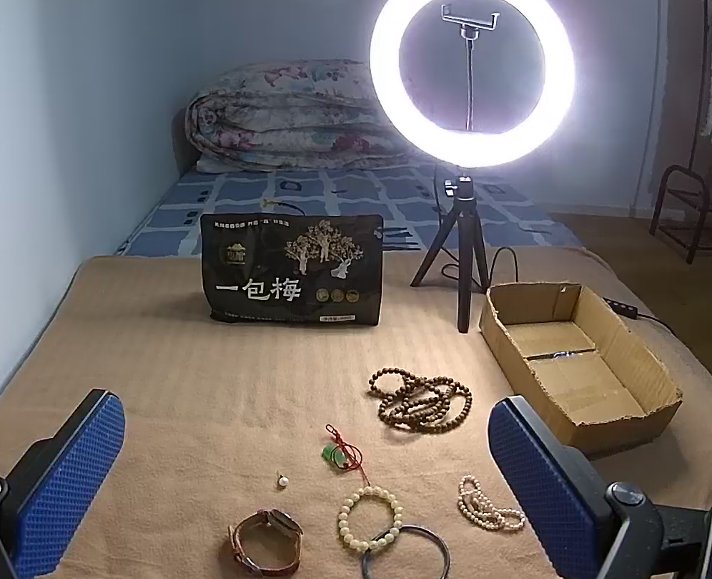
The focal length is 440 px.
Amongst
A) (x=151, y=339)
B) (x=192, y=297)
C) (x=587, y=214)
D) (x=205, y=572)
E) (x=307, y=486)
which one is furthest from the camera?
(x=587, y=214)

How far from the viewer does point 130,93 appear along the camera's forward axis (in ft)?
2.721

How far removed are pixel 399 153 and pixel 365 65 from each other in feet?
0.965

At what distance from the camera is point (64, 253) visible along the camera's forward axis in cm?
60.1

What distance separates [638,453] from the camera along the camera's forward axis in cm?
39.2

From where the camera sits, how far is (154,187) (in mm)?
1037

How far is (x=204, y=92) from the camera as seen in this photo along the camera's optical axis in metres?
1.120

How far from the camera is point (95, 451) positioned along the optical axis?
0.088m

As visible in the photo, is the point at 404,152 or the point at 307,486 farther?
the point at 404,152

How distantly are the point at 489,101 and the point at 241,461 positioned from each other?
499 mm

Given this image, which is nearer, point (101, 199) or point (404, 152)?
point (101, 199)

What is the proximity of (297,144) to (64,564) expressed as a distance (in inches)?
47.31

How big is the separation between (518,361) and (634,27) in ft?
6.968

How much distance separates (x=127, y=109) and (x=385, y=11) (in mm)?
662

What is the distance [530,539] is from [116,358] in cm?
50.3

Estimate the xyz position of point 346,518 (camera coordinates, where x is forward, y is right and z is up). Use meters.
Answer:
(0.341, -0.003, -0.195)

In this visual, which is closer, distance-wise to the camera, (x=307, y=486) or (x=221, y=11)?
(x=307, y=486)

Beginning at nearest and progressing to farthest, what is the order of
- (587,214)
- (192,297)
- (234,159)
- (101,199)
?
(192,297)
(101,199)
(234,159)
(587,214)

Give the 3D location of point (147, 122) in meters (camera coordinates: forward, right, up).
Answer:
(0.954, -0.512, 0.417)

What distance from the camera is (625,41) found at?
159.9cm

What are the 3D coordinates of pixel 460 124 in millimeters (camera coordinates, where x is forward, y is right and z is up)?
(523, 137, 207)

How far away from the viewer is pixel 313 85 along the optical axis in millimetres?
1161

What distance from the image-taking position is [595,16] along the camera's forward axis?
1.538m
